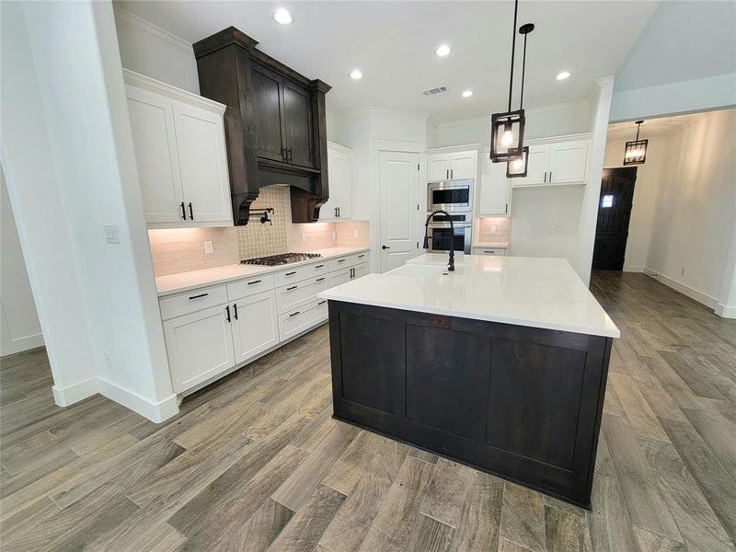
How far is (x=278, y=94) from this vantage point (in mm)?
3199

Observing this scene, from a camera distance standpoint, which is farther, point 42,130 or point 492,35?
point 492,35

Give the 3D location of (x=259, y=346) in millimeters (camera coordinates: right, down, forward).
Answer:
(-1065, 693, 2980)

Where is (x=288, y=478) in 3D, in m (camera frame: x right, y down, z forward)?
(-0.45, 1.15, 1.71)

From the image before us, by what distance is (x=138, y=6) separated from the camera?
2225 millimetres

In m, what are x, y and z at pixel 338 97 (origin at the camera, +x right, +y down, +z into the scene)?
(-0.40, -2.40, 4.08)

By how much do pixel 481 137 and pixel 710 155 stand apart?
11.5ft

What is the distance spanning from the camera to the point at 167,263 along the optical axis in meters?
2.74

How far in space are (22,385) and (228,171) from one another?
2.69 metres

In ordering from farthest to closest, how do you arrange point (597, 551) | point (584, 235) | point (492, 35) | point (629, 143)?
point (629, 143) → point (584, 235) → point (492, 35) → point (597, 551)

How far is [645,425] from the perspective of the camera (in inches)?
81.3

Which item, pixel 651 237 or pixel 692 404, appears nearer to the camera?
pixel 692 404

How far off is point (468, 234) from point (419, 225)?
799mm

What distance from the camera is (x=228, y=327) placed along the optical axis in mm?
2650

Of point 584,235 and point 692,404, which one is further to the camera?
point 584,235

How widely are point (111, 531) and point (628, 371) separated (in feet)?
12.7

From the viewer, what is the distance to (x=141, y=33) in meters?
2.44

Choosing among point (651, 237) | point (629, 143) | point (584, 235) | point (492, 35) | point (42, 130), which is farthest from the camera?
point (651, 237)

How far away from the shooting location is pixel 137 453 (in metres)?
1.93

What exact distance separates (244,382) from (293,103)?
300 centimetres

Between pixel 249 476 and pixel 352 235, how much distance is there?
3.69 m

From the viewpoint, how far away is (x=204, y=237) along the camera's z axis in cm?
302

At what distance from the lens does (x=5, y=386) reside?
2.73 m
